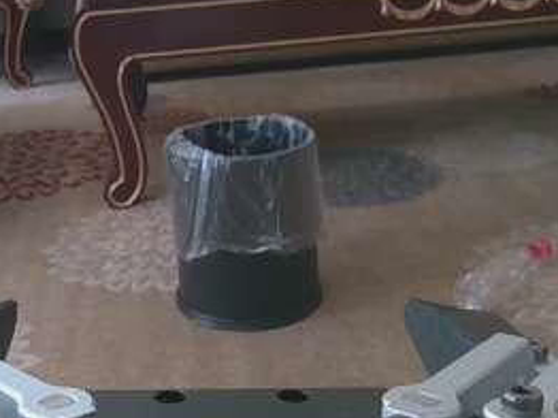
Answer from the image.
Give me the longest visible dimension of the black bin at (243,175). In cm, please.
33.3

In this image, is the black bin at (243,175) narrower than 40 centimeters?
yep

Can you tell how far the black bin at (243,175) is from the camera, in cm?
113.9

